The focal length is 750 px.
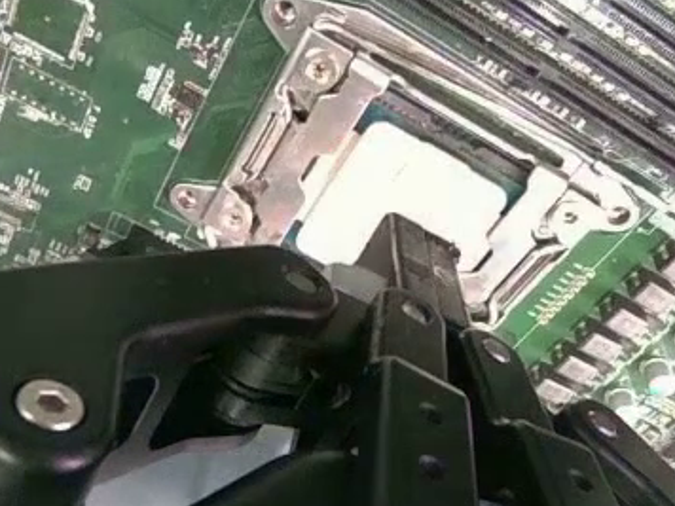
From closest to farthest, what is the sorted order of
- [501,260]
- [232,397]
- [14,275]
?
[14,275] → [232,397] → [501,260]

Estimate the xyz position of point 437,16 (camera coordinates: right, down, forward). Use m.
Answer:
(0.021, -0.051, 0.164)

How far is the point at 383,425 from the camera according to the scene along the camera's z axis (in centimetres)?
8.6

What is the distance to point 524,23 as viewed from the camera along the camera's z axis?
16.2 centimetres

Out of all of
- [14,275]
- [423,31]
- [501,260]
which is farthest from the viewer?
[501,260]

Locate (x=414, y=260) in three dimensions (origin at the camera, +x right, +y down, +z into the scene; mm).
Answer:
(15, 2, 147)

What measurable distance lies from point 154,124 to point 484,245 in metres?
0.088

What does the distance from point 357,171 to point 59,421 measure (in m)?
0.119

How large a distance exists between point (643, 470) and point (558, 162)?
8.9cm

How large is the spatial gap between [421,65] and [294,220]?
1.98 inches

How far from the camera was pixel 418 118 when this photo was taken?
0.175m

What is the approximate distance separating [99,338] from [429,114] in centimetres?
11.0

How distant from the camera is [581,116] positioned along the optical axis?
0.568 ft

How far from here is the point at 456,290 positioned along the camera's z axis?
149 millimetres

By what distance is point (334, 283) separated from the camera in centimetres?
13.1

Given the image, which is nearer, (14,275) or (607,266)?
(14,275)

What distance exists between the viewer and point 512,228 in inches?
7.35

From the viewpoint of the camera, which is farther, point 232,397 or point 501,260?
point 501,260

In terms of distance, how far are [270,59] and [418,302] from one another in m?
0.076

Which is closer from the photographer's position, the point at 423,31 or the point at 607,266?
the point at 423,31

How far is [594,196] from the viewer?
184 millimetres

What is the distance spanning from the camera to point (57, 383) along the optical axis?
2.99 inches

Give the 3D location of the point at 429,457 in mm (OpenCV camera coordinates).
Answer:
(11, 23, 84)
